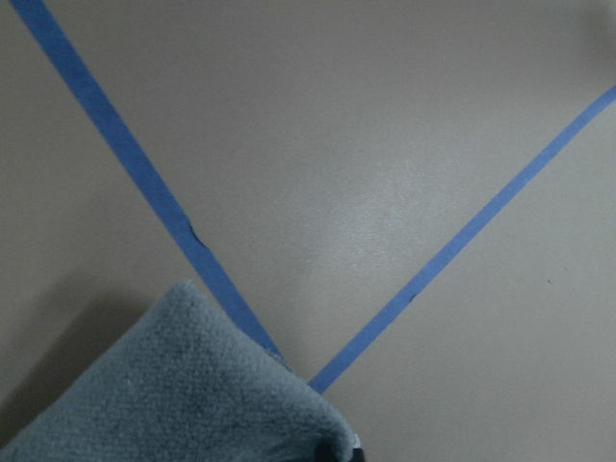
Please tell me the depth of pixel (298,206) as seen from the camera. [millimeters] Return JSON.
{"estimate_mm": 218}
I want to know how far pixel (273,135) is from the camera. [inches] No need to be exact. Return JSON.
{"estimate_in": 8}
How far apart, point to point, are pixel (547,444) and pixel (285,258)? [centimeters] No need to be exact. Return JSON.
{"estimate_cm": 24}
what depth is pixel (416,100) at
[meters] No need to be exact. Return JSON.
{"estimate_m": 0.25}
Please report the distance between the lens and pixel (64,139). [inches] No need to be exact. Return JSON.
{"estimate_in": 7}
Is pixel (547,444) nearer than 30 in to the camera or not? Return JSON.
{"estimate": true}
